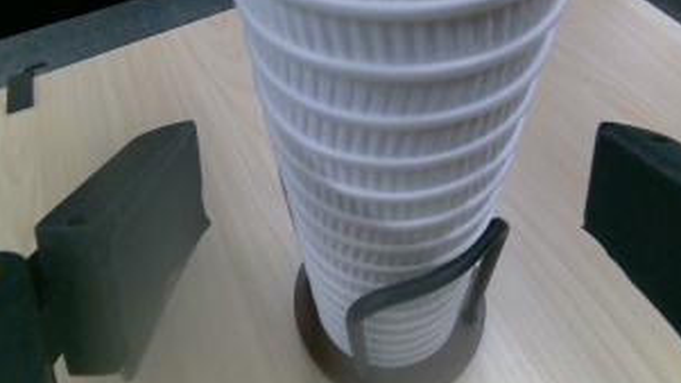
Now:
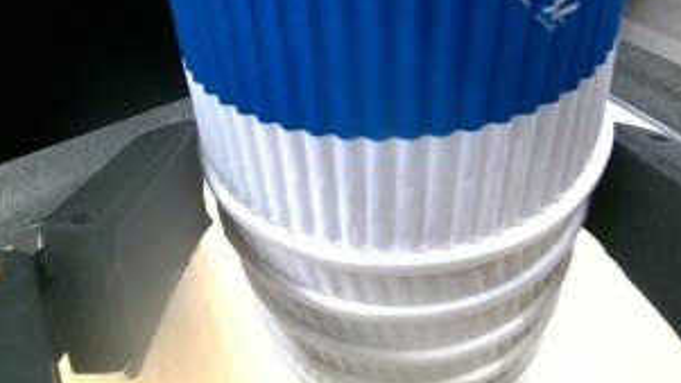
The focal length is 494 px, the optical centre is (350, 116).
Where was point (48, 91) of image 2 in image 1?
out of view
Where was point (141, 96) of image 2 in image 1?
out of view
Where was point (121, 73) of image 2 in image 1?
out of view
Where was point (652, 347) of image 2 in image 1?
hidden
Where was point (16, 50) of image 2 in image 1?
out of view
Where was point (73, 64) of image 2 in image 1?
out of view
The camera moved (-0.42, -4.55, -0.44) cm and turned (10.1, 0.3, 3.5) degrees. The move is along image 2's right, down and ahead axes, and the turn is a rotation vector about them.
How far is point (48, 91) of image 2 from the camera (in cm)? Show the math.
In image 1: out of view, so can't triangulate
Depth ≈ 122.8 cm
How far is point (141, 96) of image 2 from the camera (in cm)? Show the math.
In image 1: out of view, so can't triangulate
Depth ≈ 135.6 cm
